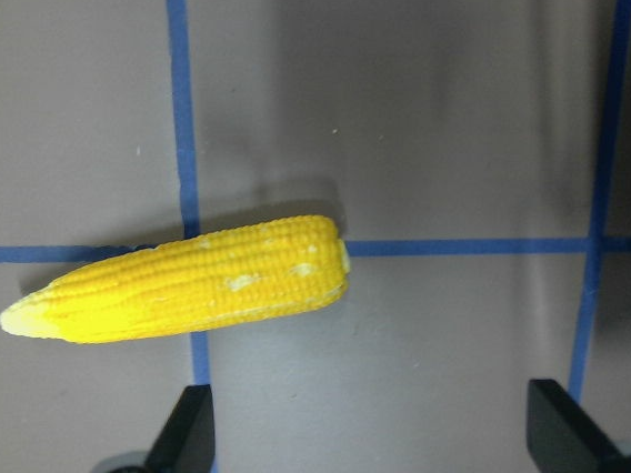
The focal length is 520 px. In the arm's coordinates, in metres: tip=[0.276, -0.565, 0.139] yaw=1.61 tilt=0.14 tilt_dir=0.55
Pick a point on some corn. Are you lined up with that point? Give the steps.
Corn: pixel (284, 267)
Where the gripper would land: (338, 275)
Gap right in the image ≈ -0.027 m
Gap up in the image ≈ 0.006 m
Image right, in the arm's axes = (cos(yaw), sin(yaw)) = (cos(1.61), sin(1.61)) = (-0.039, 0.999)
Image up, in the arm's axes = (-sin(yaw), cos(yaw)) = (-0.999, -0.039)
Move = gap right × image right + gap up × image up = -0.027 × (-0.039, 0.999) + 0.006 × (-0.999, -0.039) = (-0.005, -0.027) m
Target = tip + move = (0.276, -0.565) + (-0.005, -0.027) = (0.271, -0.592) m
Distance to move = √((-0.005)² + (-0.027)²) = 0.027 m
Lined up (within 0.02 m)? 0.027 ≥ 0.02, so no
